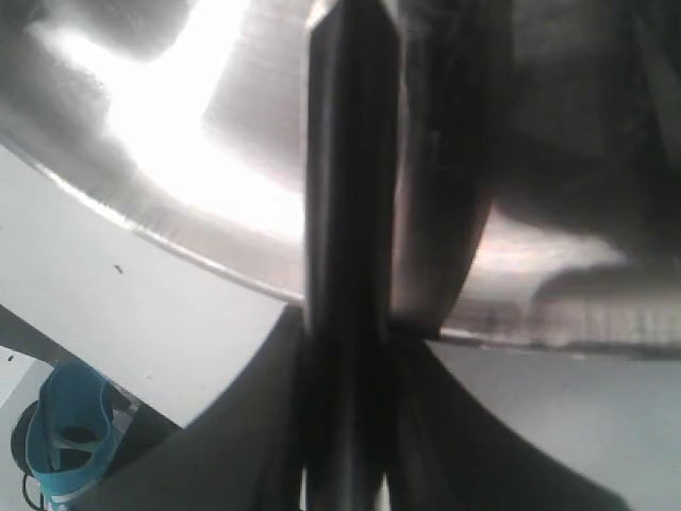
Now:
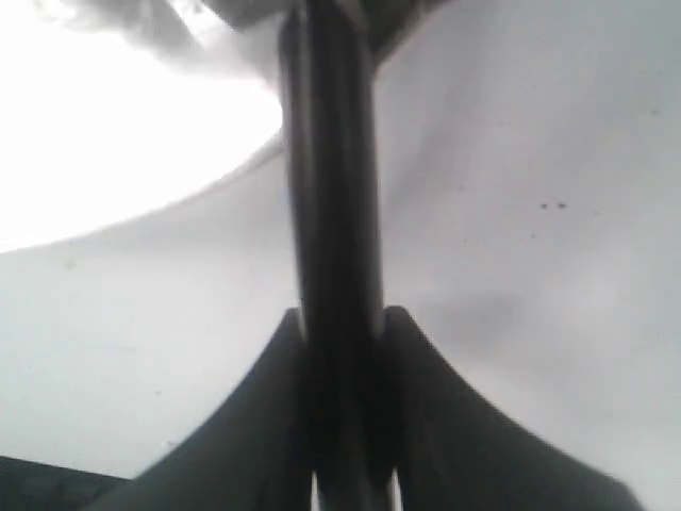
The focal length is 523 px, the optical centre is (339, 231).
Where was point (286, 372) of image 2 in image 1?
on the gripper
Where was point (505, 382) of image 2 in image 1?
out of view
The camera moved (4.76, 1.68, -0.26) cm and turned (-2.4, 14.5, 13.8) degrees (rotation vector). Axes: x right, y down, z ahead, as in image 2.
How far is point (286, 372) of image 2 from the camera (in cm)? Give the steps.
In image 1: it moves with the camera, so can't triangulate
Depth by eye ≈ 8.4 cm
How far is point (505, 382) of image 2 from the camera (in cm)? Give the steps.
In image 1: out of view, so can't triangulate
Depth by eye ≈ 14.7 cm
